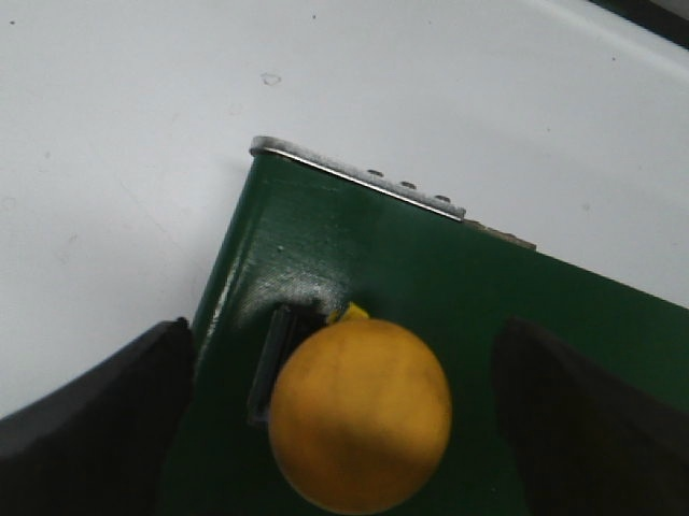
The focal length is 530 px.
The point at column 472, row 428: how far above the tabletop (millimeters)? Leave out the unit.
68
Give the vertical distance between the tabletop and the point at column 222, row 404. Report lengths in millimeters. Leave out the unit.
69
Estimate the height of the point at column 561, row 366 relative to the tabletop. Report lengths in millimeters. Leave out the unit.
166
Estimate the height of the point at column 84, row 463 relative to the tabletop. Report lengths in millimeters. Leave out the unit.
164
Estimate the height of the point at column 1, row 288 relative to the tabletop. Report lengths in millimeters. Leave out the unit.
0
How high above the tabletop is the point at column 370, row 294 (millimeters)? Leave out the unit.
69
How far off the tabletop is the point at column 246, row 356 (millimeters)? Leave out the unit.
69
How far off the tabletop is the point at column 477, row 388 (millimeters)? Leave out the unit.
68
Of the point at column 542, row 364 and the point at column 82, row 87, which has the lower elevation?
point at column 82, row 87
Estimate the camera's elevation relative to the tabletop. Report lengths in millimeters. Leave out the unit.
251
